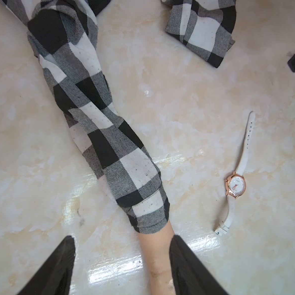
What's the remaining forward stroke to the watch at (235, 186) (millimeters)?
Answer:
144 millimeters
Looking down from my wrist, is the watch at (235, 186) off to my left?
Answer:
nope
